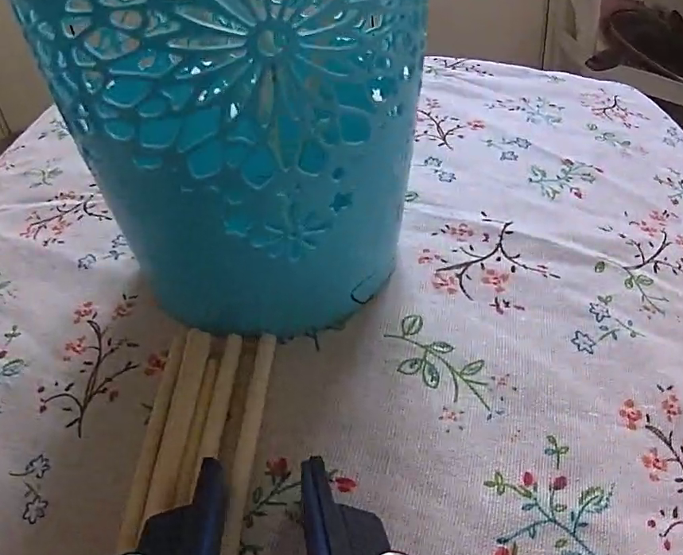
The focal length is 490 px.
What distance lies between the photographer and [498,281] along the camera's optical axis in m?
0.178

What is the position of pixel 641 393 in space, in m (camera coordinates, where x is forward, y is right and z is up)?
(0.139, 0.103, -0.034)

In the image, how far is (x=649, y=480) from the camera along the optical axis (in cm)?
11.7

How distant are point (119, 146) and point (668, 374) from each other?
184 mm

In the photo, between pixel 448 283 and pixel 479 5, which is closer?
pixel 448 283

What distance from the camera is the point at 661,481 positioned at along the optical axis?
0.380 ft

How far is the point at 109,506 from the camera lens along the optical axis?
114mm

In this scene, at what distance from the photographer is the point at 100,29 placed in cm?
8.1

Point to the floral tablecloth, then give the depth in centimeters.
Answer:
(582,316), 16.5 centimeters

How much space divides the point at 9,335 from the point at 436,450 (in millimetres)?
165

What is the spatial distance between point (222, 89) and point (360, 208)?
0.055m

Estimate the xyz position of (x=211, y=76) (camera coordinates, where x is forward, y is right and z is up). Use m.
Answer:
(0.092, -0.025, 0.042)

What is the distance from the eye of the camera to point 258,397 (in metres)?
0.143

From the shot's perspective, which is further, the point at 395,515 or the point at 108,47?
the point at 395,515

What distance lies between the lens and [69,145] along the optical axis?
276 mm

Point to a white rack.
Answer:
(661,6)

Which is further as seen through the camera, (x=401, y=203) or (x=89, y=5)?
(x=401, y=203)

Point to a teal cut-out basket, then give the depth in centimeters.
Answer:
(240, 86), 9.5 centimeters

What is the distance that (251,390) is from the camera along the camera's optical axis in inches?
5.69

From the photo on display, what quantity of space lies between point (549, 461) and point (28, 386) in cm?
17.3
